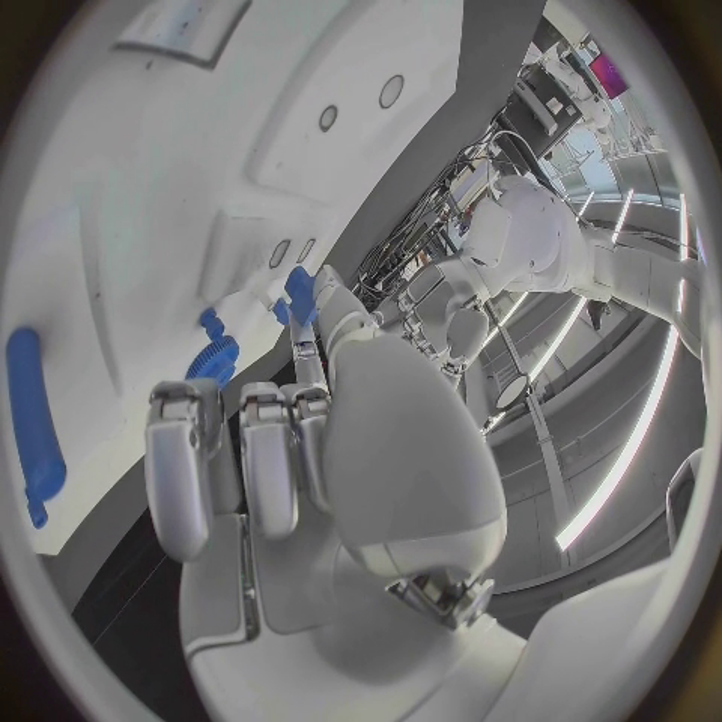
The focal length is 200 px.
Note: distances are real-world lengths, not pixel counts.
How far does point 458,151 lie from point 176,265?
53.1 centimetres

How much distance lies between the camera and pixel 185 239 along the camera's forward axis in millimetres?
70

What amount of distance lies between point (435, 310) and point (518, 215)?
0.415ft

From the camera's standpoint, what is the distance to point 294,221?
0.419 ft

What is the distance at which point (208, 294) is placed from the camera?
0.338 feet

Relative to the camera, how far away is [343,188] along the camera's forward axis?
144 mm

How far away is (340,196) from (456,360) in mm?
168

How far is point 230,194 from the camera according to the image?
7.5cm

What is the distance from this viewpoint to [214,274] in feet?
0.32

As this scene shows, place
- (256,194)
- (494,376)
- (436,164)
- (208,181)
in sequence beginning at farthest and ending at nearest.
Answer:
(494,376) → (436,164) → (256,194) → (208,181)

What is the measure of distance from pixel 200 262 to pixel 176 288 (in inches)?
0.68

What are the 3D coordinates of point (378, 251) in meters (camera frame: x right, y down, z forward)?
(0.063, -0.223, 0.484)

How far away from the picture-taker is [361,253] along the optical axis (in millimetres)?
404

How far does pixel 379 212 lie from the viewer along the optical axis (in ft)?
0.98

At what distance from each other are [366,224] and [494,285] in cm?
20.4

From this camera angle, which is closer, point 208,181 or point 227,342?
point 208,181

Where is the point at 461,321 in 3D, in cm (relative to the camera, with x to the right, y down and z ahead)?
(11.7, -3.5, 20.1)

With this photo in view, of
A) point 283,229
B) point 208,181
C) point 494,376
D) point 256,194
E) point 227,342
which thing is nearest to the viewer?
point 208,181

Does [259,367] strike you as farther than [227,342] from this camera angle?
Yes

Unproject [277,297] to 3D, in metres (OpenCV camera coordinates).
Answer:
(-0.083, -0.056, 0.208)

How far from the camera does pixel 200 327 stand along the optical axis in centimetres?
12.4

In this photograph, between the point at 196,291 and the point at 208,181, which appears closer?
the point at 208,181

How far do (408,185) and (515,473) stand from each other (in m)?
3.37
